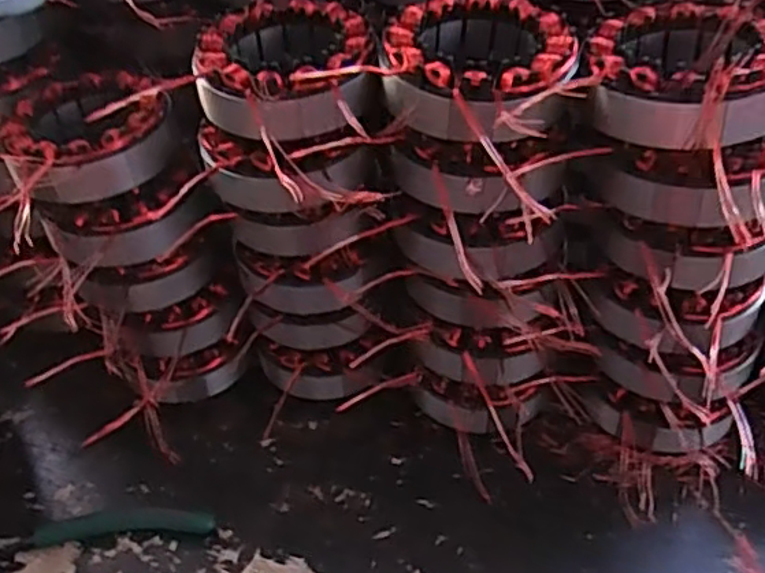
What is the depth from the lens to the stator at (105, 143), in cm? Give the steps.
Edges: (3, 139), (181, 139)
Physical size parallel to the image plane ≈ 9.3 cm
Apparent size = 181 − 3 = 178 px
Focal length ≈ 760 px
Distance = focal length × physical size / apparent size = 760 × 9.3 / 178 = 39.7 cm
